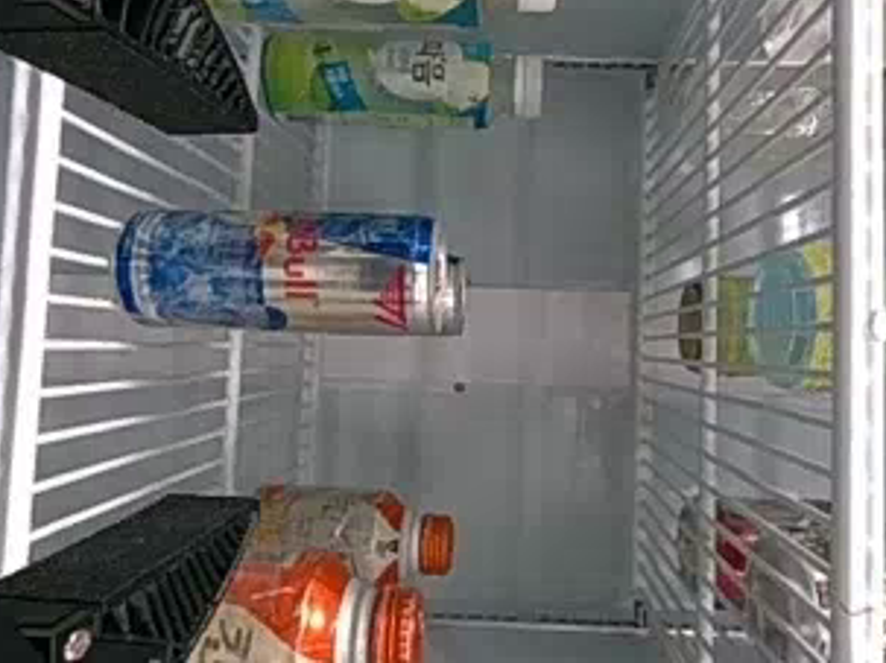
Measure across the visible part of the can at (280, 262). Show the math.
True size: about 4.7 cm
Opposite edges: (279, 327), (281, 213)
Size in the image = sqrt((281 - 279)^2 + (327 - 213)^2) = 114 px
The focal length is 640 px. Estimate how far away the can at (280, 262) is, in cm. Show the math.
Distance = focal length * true size / size in the image = 640 * 4.7 / 114 = 26.4 cm
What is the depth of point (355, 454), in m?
0.550
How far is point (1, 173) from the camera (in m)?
0.571
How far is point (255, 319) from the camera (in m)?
0.263
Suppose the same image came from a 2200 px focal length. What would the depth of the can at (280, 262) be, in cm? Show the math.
Distance = focal length * true size / size in the image = 2200 * 4.7 / 114 = 90.7 cm
